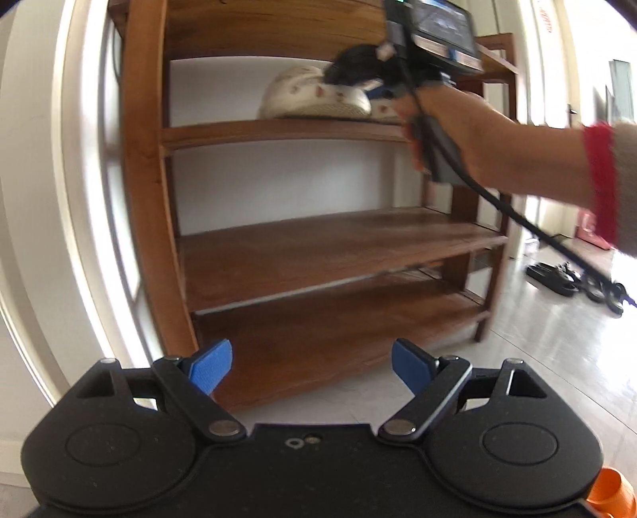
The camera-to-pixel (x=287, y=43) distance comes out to 407mm.
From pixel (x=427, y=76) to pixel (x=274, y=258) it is 309mm.
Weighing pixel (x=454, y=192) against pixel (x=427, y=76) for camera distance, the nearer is pixel (x=427, y=76).
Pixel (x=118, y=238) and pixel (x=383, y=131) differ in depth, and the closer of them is pixel (x=118, y=238).
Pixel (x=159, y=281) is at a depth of 290mm.
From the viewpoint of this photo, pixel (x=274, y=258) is 422mm away.
